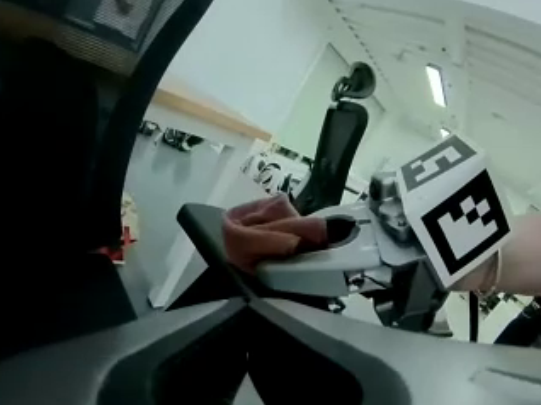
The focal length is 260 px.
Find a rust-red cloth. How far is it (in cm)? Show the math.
Position in the image: (267, 227)
Endpoints: (263, 199), (282, 256)
Size in pixels = √((282 − 263)² + (256 − 199)²) = 60 px
Actual size ≈ 4.9 cm
Distance = focal length × actual size / size in pixels = 260 × 4.9 / 60 = 21.2 cm
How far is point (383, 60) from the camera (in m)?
3.802
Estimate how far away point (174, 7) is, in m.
0.333
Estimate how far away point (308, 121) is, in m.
4.199
